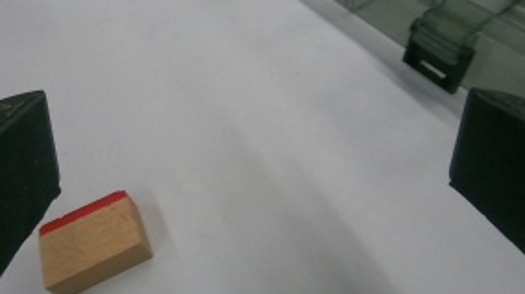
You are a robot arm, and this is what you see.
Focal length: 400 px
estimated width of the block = 3.7 cm
